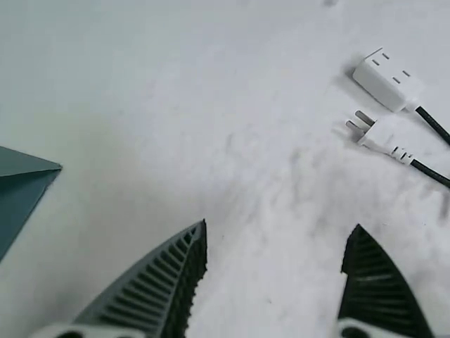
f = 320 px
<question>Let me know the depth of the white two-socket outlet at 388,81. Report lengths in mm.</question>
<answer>243mm.</answer>
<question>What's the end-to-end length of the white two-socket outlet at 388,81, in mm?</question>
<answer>54mm.</answer>
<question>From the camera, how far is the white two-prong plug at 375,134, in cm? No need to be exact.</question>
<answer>23cm.</answer>
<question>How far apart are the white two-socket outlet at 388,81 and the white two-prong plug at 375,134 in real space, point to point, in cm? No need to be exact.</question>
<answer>5cm.</answer>
